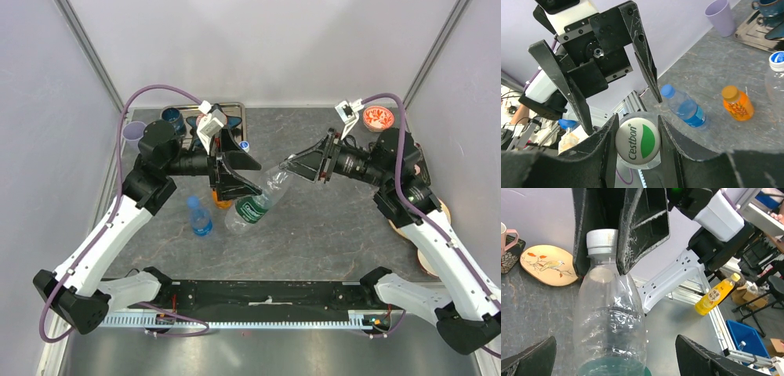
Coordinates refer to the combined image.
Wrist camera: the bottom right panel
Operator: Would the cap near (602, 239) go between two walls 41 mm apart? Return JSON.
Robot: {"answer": true}
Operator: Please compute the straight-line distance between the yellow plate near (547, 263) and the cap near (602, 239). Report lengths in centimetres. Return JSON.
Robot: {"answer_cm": 63.5}
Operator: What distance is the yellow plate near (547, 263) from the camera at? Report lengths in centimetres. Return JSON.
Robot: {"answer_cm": 72.8}
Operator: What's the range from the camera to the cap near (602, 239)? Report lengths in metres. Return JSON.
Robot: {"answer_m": 0.149}
